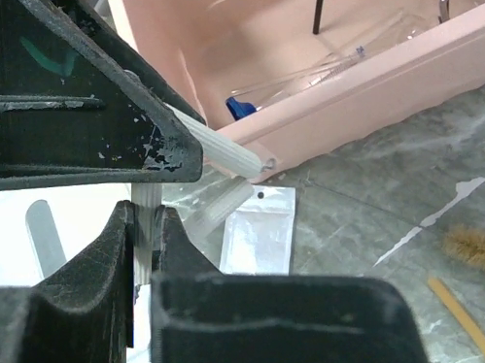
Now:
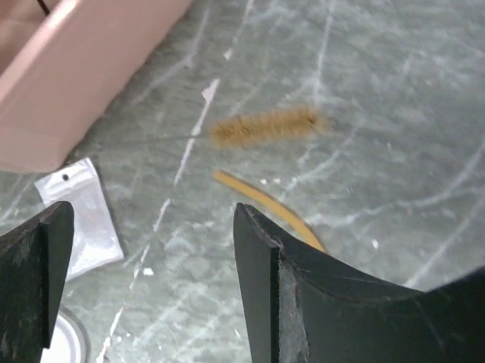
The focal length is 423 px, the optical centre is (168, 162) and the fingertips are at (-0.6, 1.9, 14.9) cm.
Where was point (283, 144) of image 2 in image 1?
out of view
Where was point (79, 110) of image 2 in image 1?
[319, 144]
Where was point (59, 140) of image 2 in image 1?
[281, 162]
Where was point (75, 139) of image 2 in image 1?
[291, 165]
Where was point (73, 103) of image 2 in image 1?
[318, 137]
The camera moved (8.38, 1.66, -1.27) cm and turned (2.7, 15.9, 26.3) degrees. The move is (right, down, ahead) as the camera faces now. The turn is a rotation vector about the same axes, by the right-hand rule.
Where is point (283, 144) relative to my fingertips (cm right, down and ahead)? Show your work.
In image 1: out of view, so can't triangulate
Depth by eye: about 34.2 cm
Right of the camera = (x - centre x) * depth / focal length = (283 - 168) * 34.2 / 423 = 9.3 cm
Down from the camera = (y - centre y) * depth / focal length = (144 - 162) * 34.2 / 423 = -1.5 cm
Offset = (right, down, depth) - fingertips = (9.3, -1.5, 34.2) - (-0.6, 1.9, 14.9) = (9.9, -3.4, 19.3) cm
Would closing now pinch that exact spot? no
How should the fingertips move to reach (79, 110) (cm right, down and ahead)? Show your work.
In image 1: (319, 144)
Lens distortion: small
Without the rotation = (319, 144) rotated by (-2.7, -15.9, -26.3) degrees = (182, 128)
Parallax in x = 182 - 79 = 103 px
Pixels from centre = 182 - 168 = 14 px
Depth = (focal length * move right - pixels from centre * move ahead) / parallax = (423 * 8.38 - 14 * (-1.27)) / 103 = (3544.74 - (-17.78)) / 103 = 3562.52 / 103 = 34.6 cm
Right of the camera = (x - centre x) * depth / focal length = (79 - 168) * 34.6 / 423 = -7.3 cm
Down from the camera = (y - centre y) * depth / focal length = (110 - 162) * 34.6 / 423 = -4.3 cm
Offset = (right, down, depth) - fingertips = (-7.3, -4.3, 34.6) - (-0.6, 1.9, 14.9) = (-6.7, -6.2, 19.7) cm
Would closing now pinch that exact spot? no
